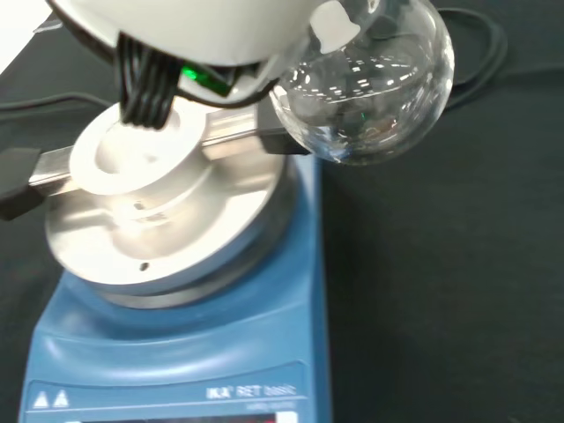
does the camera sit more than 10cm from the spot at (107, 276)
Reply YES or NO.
YES

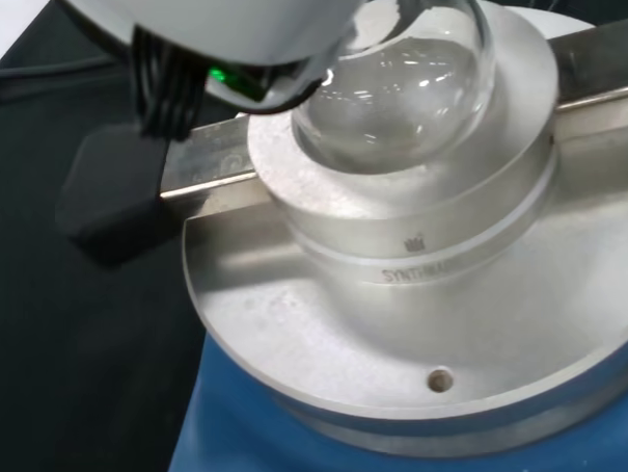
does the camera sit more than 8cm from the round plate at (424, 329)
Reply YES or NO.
YES

